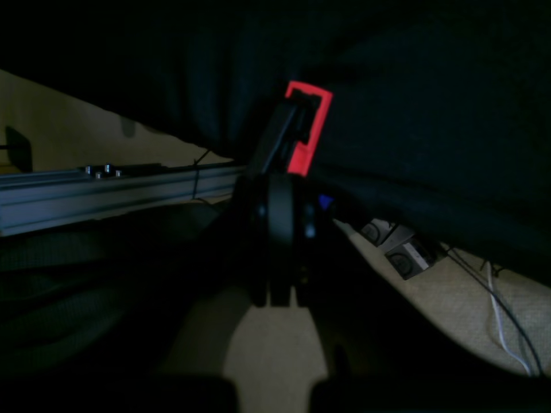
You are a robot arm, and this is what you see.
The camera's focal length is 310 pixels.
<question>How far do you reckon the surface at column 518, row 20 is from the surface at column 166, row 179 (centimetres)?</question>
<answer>Roughly 49.7cm.</answer>
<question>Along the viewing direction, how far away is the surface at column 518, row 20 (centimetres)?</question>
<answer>Roughly 12.6cm.</answer>
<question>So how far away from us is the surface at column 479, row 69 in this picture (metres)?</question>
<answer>Roughly 0.137m.</answer>
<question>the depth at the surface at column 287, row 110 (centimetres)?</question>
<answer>Roughly 16.8cm.</answer>
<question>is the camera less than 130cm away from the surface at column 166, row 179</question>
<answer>Yes.</answer>
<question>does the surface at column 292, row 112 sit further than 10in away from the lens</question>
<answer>No.</answer>
